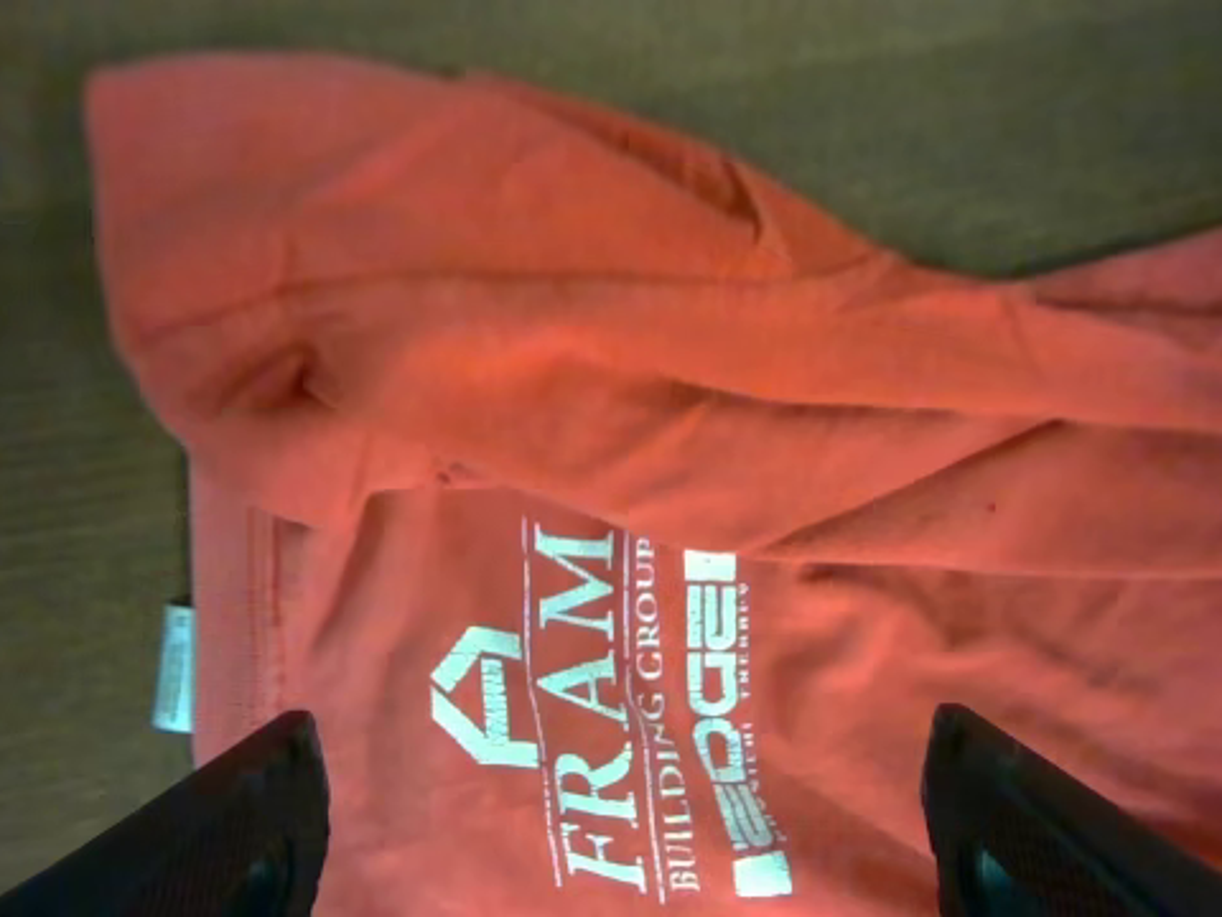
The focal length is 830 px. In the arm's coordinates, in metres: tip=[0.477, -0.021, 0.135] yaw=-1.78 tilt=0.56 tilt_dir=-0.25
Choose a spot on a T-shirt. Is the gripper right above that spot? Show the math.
T-shirt: pixel (683, 487)
Where the gripper would land: (615, 631)
Gap right in the image ≈ 0.019 m
Gap up in the image ≈ 0.041 m
Image right, in the arm's axes = (cos(yaw), sin(yaw)) = (cos(-1.78), sin(-1.78)) = (-0.208, -0.978)
Image up, in the arm's axes = (-sin(yaw), cos(yaw)) = (0.978, -0.208)
Move = gap right × image right + gap up × image up = 0.019 × (-0.208, -0.978) + 0.041 × (0.978, -0.208) = (0.036, -0.027) m
Goal = tip + move = (0.477, -0.021) + (0.036, -0.027) = (0.513, -0.048) m
Length of the move = √(0.036² + (-0.027)²) = 0.045 m
Lined up (within 0.02 m)? 0.045 ≥ 0.02, so no
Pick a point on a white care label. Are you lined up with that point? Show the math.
White care label: pixel (174, 701)
Where the gripper would land: (615, 631)
Gap right in the image ≈ -0.122 m
Gap up in the image ≈ -0.021 m
Image right, in the arm's axes = (cos(yaw), sin(yaw)) = (cos(-1.78), sin(-1.78)) = (-0.208, -0.978)
Image up, in the arm's axes = (-sin(yaw), cos(yaw)) = (0.978, -0.208)
Move = gap right × image right + gap up × image up = -0.122 × (-0.208, -0.978) + (-0.021) × (0.978, -0.208) = (0.005, 0.124) m
Goal = tip + move = (0.477, -0.021) + (0.005, 0.124) = (0.482, 0.103) m
Length of the move = √(0.005² + 0.124²) = 0.124 m
Lined up (within 0.02 m)? 0.124 ≥ 0.02, so no
